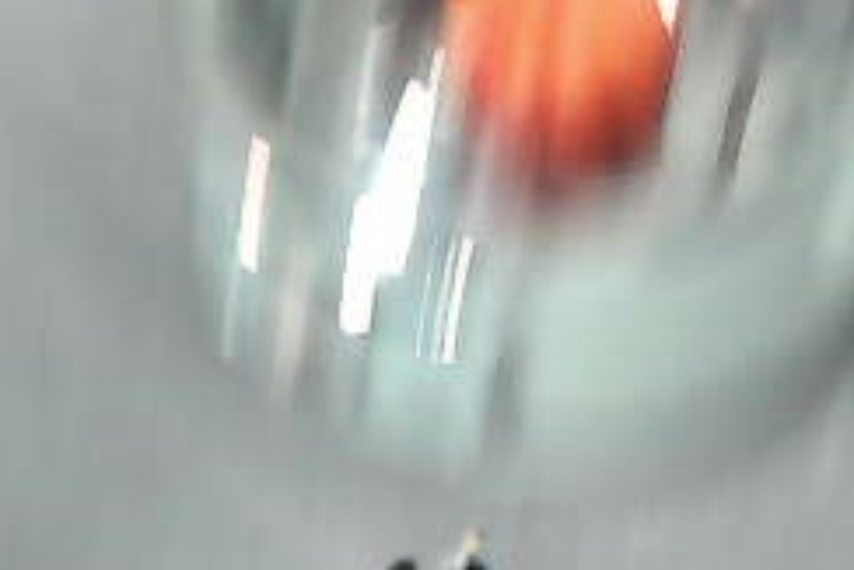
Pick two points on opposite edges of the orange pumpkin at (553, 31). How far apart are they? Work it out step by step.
True span ≈ 7.1 cm
Edge pixels: (452, 52), (664, 9)
Span in pixels = √((664 − 452)² + (52 − 9)²) = 216 px
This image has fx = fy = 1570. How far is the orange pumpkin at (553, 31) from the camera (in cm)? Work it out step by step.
Distance from the camera = focal length × true span / span in pixels = 1570 × 7.1 / 216 = 51.6 cm
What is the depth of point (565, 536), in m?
0.521
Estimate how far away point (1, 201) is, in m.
0.612
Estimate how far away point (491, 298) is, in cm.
43.4
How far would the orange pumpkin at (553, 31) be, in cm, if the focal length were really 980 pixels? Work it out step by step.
Distance from the camera = focal length × true span / span in pixels = 980 × 7.1 / 216 = 32.2 cm
